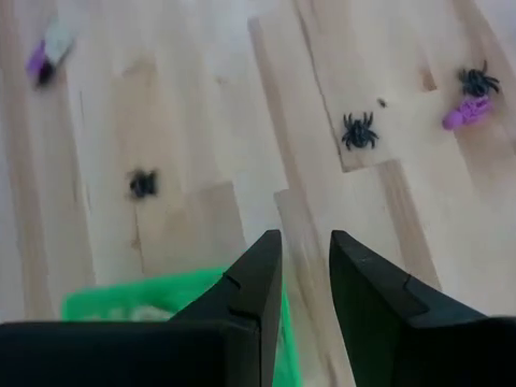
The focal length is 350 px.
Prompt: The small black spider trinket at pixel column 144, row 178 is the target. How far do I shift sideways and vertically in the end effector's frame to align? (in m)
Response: 0.123 metres to the left and 0.038 metres down

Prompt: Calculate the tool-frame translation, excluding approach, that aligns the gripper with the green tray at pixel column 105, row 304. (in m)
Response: 0.135 metres to the left and 0.110 metres down

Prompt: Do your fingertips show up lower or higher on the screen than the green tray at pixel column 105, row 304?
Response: Higher

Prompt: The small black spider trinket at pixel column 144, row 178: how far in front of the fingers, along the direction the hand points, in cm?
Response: Approximately 18.3 centimetres

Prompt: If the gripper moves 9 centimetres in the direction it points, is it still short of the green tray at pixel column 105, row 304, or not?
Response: Yep

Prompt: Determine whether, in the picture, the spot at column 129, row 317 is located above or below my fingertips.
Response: Below

